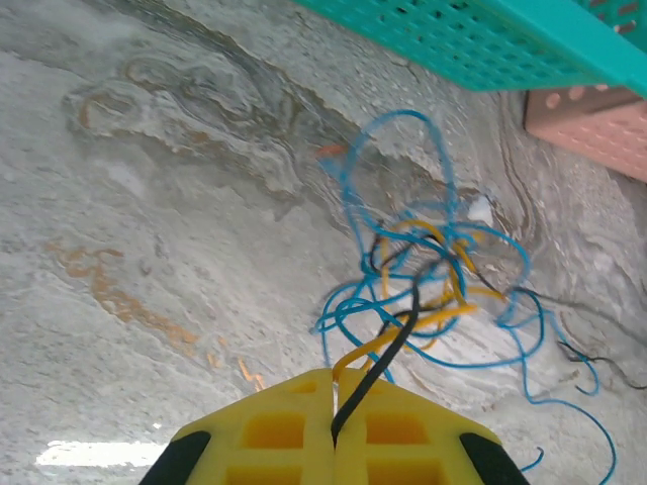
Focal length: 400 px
the depth at point (102, 419) (millimeters)?

Approximately 163 millimetres

Let me know the depth of point (431, 294). Measure in millimeters.

Approximately 235 millimetres

So how far is point (310, 323) from point (229, 228) (millimeters)?

Approximately 63 millimetres

If I drew a straight line from point (295, 303) to point (353, 121), how long would it be (millimeters)?

Approximately 100 millimetres

